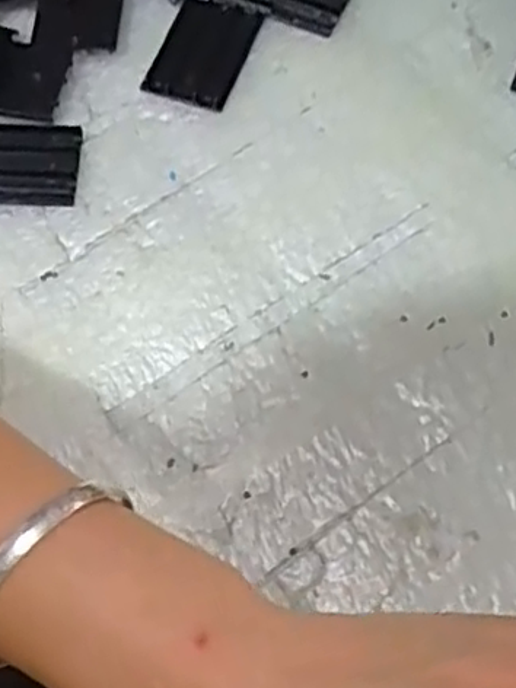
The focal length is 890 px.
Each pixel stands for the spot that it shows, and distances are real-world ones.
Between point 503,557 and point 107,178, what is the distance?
0.663 ft

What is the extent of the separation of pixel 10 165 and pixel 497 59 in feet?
0.669

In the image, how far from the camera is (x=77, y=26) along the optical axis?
38.3 centimetres

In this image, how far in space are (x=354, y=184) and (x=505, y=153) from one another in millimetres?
62

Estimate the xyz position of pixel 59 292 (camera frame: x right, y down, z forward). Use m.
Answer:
(-0.074, -0.019, 0.329)

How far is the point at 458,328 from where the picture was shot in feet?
1.090

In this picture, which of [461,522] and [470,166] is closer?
[461,522]

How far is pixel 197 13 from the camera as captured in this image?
39.1cm

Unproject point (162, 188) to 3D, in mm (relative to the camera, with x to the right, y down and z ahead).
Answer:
(-38, -60, 351)

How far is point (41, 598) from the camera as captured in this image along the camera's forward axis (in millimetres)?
192

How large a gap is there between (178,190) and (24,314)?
3.12 inches

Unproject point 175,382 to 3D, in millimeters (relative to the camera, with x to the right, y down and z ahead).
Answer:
(-30, 14, 316)

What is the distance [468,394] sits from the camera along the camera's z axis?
320 mm

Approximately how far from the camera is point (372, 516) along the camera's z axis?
0.298 m

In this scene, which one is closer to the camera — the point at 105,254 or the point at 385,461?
the point at 385,461

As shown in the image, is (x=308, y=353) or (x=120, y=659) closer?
(x=120, y=659)

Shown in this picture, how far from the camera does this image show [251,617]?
194 mm

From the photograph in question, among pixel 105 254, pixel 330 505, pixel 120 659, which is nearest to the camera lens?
pixel 120 659

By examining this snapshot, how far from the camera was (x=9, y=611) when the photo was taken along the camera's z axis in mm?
192

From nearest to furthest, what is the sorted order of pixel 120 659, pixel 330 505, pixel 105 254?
1. pixel 120 659
2. pixel 330 505
3. pixel 105 254

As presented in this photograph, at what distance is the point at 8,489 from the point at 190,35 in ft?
0.803

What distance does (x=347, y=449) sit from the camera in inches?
12.06

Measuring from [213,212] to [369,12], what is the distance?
121 millimetres
